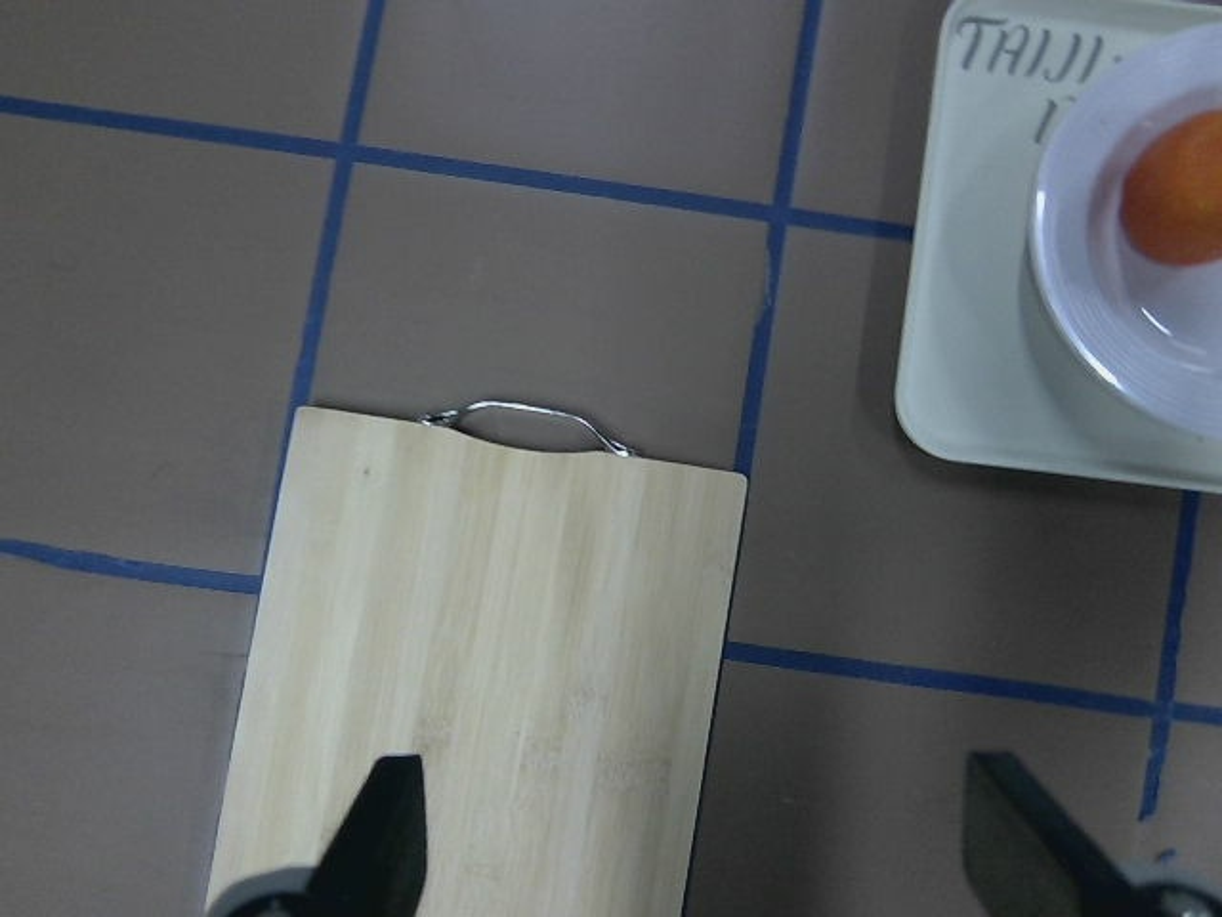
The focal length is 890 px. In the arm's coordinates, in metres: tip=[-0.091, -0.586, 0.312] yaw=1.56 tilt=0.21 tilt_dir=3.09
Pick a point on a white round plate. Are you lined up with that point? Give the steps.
White round plate: at (1138, 319)
Where the gripper would land: (641, 627)
Offset right in the image ~ 0.272 m
Offset up in the image ~ 0.158 m
Image right, in the arm's axes = (cos(yaw), sin(yaw)) = (cos(1.56), sin(1.56)) = (0.011, 1.000)
Image up, in the arm's axes = (-sin(yaw), cos(yaw)) = (-1.000, 0.011)
Move = offset right * image right + offset up * image up = 0.272 * (0.011, 1.000) + 0.158 * (-1.000, 0.011) = (-0.155, 0.274) m
Target = tip + move = (-0.091, -0.586) + (-0.155, 0.274) = (-0.246, -0.312) m
Distance to move = sqrt((-0.155)**2 + 0.274**2) = 0.315 m
Lined up (within 0.02 m)? 0.315 >= 0.02, so no
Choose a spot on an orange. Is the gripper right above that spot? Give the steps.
Orange: at (1173, 182)
Where the gripper would land: (641, 627)
Offset right in the image ~ 0.268 m
Offset up in the image ~ 0.216 m
Image right, in the arm's axes = (cos(yaw), sin(yaw)) = (cos(1.56), sin(1.56)) = (0.011, 1.000)
Image up, in the arm's axes = (-sin(yaw), cos(yaw)) = (-1.000, 0.011)
Move = offset right * image right + offset up * image up = 0.268 * (0.011, 1.000) + 0.216 * (-1.000, 0.011) = (-0.213, 0.270) m
Target = tip + move = (-0.091, -0.586) + (-0.213, 0.270) = (-0.304, -0.316) m
Distance to move = sqrt((-0.213)**2 + 0.270**2) = 0.344 m
Lined up (within 0.02 m)? 0.344 >= 0.02, so no
